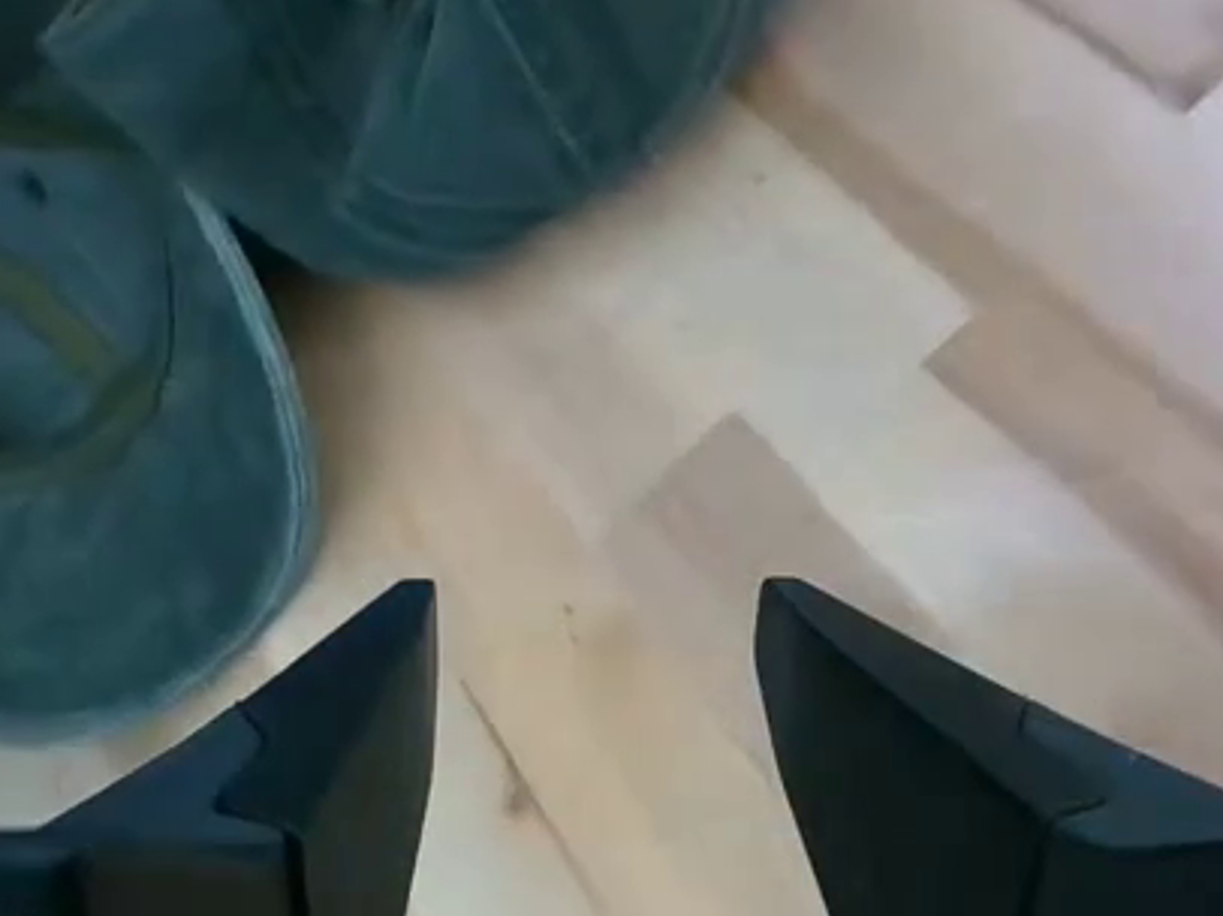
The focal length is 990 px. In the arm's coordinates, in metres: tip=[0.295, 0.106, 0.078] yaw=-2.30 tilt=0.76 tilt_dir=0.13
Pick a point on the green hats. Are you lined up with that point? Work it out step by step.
Green hats: pixel (16, 381)
Going straight down, the gripper lands at: (862, 614)
Error right in the image ~ -0.257 m
Error up in the image ~ 0.069 m
Image right, in the arm's axes = (cos(yaw), sin(yaw)) = (cos(-2.30), sin(-2.30)) = (-0.666, -0.746)
Image up, in the arm's axes = (-sin(yaw), cos(yaw)) = (0.746, -0.666)
Move = error right * image right + error up * image up = -0.257 * (-0.666, -0.746) + 0.069 * (0.746, -0.666) = (0.223, 0.146) m
Target = tip + move = (0.295, 0.106) + (0.223, 0.146) = (0.518, 0.252) m
Distance to move = sqrt(0.223**2 + 0.146**2) = 0.267 m
Lined up (within 0.02 m)? 0.267 >= 0.02, so no
